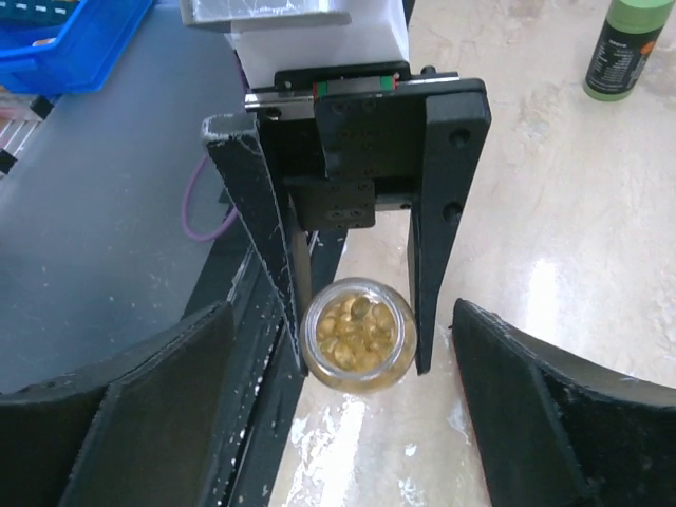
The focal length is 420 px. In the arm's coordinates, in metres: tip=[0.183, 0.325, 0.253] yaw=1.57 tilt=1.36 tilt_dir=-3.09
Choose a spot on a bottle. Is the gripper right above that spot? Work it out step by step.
Bottle: pixel (635, 23)
Going straight down, the gripper lands at: (361, 339)
Gap right in the picture ≈ 0.232 m
Gap up in the picture ≈ 0.303 m
Picture right, in the arm's axes = (cos(yaw), sin(yaw)) = (cos(1.57), sin(1.57)) = (0.001, 1.000)
Picture up, in the arm's axes = (-sin(yaw), cos(yaw)) = (-1.000, 0.001)
Move = gap right × picture right + gap up × picture up = 0.232 × (0.001, 1.000) + 0.303 × (-1.000, 0.001) = (-0.303, 0.232) m
New position = tip + move = (0.183, 0.325) + (-0.303, 0.232) = (-0.120, 0.557) m
Length of the move = √((-0.303)² + 0.232²) = 0.382 m
Lined up (within 0.02 m)? 0.382 ≥ 0.02, so no
